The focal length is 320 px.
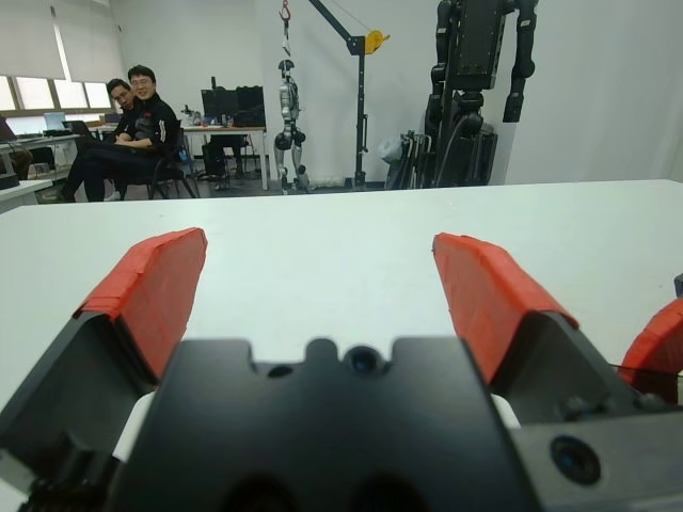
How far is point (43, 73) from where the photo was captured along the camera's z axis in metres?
3.79

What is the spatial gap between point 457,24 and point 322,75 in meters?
1.84

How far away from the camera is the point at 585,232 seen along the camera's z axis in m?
0.46

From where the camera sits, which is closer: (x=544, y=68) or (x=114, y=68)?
(x=544, y=68)

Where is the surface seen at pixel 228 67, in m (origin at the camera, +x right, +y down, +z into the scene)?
(-1.194, -2.599, 4.153)

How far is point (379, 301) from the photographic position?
295mm

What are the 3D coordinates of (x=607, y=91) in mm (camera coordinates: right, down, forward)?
(2177, -1344, 2366)

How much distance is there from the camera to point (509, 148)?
2.67m

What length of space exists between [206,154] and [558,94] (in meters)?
3.60

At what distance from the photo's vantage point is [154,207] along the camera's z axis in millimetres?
639

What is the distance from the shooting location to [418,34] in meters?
3.20

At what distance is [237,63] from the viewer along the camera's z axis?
13.483 ft

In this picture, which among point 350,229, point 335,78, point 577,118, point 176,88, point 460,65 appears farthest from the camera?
point 176,88

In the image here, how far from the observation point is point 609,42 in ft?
7.35

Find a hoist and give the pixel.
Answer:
(363,64)

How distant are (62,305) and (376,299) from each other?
291mm

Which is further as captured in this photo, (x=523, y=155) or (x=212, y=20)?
(x=212, y=20)

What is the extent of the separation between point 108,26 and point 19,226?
555.3 centimetres
